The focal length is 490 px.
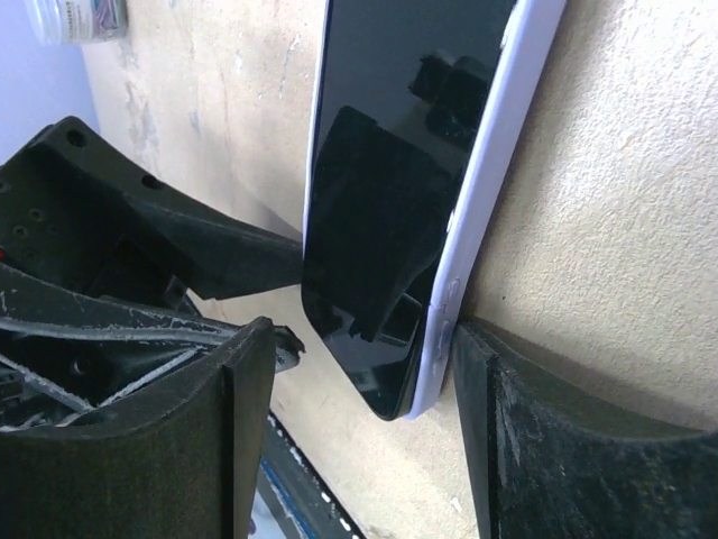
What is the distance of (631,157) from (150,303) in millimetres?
200

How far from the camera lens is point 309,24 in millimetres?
172

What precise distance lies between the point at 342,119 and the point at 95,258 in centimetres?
12.8

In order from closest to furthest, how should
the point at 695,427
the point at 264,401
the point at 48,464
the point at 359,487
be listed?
the point at 48,464 < the point at 695,427 < the point at 264,401 < the point at 359,487

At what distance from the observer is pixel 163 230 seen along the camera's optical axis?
20.8 cm

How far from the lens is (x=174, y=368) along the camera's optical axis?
0.176 metres

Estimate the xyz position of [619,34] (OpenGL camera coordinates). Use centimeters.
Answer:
(4.9, 4.4, -9.1)

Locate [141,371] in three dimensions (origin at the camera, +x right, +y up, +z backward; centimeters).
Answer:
(-8.2, -3.8, -18.3)

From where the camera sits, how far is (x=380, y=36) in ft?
0.415

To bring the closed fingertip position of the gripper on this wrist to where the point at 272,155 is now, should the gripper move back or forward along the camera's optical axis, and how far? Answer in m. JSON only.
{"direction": "forward", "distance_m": 0.075}

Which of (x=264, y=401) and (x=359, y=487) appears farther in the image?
(x=359, y=487)

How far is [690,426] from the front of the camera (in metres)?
0.100

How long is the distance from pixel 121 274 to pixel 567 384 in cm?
19.1

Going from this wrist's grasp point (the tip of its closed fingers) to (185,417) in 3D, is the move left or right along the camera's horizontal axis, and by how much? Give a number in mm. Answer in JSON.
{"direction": "left", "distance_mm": 28}

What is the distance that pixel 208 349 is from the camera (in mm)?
174

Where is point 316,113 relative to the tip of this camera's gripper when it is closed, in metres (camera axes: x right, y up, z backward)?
(-0.015, 0.068, -0.009)

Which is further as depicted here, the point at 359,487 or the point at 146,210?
the point at 359,487

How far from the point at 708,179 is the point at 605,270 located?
2.8 cm

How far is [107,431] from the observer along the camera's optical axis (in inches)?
2.48

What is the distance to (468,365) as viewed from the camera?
12.1cm

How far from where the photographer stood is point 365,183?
0.480ft

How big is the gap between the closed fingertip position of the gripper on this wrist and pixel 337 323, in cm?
3.2

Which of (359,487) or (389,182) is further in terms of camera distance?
(359,487)

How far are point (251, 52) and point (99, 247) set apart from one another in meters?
0.106

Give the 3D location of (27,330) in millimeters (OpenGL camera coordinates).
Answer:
(-107, -20, -157)

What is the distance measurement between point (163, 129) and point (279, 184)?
18.2 centimetres

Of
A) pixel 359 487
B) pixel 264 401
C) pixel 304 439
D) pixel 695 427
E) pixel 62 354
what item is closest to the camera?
pixel 695 427
